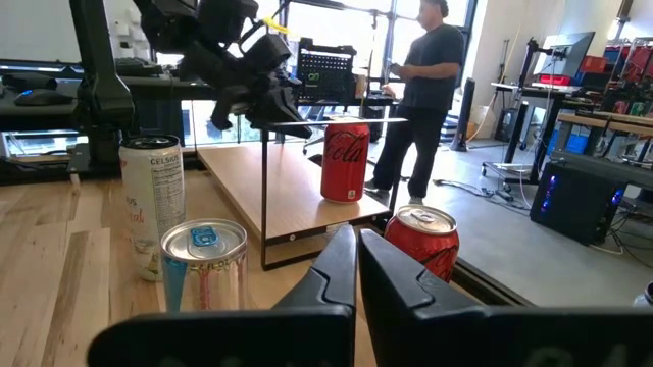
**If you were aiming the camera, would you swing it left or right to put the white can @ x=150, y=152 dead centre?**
Left

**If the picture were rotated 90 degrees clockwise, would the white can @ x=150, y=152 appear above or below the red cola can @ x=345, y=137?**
Above

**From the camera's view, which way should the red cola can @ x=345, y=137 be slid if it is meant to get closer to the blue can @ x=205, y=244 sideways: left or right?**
Left

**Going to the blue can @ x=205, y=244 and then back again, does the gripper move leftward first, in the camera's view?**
Yes

